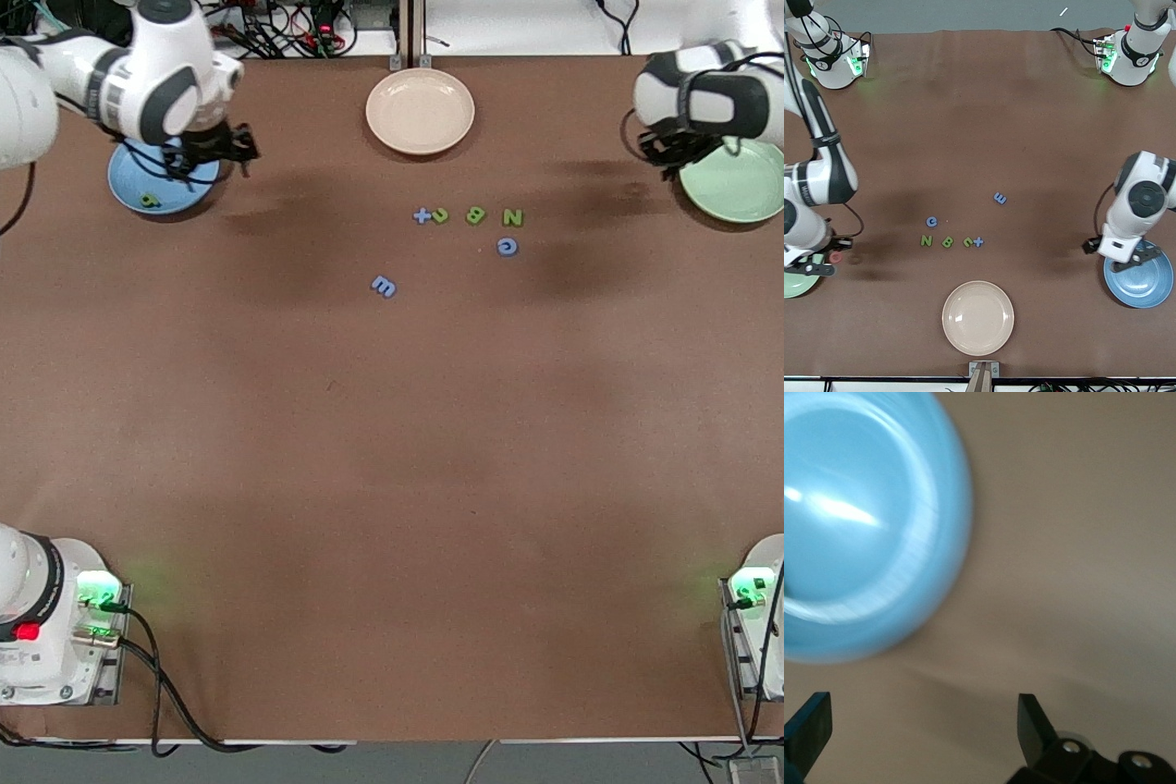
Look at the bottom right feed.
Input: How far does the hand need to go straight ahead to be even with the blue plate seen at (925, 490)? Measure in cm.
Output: 4.5
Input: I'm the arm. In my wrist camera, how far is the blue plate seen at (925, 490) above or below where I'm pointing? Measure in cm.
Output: up: 12.2
